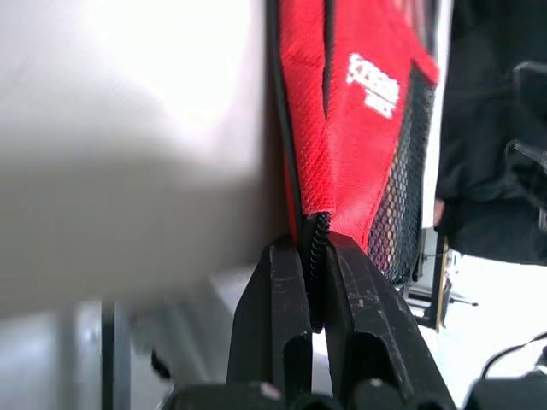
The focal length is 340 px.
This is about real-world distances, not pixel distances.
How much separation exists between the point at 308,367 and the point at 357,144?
0.287 feet

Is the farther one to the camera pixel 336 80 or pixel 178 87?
pixel 336 80

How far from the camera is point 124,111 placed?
0.234 ft

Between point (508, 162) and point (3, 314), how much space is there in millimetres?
724

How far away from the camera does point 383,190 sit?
139 millimetres

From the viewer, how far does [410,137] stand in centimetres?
17.0

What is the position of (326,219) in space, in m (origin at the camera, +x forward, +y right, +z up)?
(0.085, 0.013, -0.003)

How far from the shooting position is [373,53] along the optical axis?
0.450 feet

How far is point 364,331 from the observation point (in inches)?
2.37

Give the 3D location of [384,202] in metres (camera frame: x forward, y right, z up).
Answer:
(0.159, 0.052, 0.002)

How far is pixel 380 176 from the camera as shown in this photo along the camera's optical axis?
0.453 feet

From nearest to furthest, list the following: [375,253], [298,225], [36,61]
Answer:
[36,61]
[298,225]
[375,253]

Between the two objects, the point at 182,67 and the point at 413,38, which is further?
the point at 413,38

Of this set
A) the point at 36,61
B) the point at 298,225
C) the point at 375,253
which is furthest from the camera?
the point at 375,253

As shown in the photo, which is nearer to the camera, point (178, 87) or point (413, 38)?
point (178, 87)

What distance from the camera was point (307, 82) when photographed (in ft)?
0.304

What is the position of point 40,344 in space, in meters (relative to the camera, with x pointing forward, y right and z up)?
(0.070, -0.049, -0.029)

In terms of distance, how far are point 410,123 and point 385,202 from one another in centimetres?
5.2

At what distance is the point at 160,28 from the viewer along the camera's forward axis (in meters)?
0.074

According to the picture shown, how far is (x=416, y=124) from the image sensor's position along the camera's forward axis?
0.582 feet

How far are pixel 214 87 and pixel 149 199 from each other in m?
0.034

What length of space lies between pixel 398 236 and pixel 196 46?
120 millimetres

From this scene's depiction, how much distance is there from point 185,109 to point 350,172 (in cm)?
6.5
